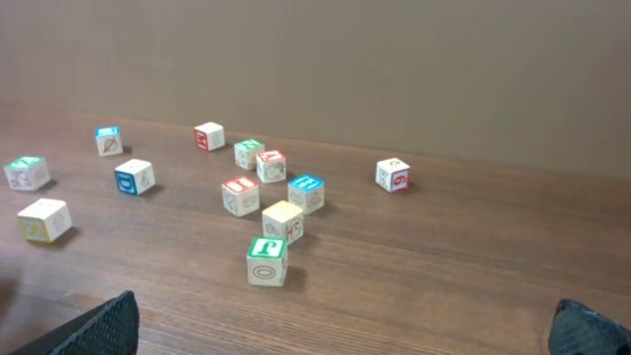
Operator: Give me the side offset to the yellow-faced cube at (283,215), measured from the fingertips. I need it in centimeters. Use signs: + is right.
Robot: -6.1
Operator: Looking at the gripper, is the red-faced cube at (391,169) off to its left or its right?
Robot: right
Operator: How far must you still advance to be level with the red-faced cube at (391,169)? I need it in centimeters.
Robot: 39.5
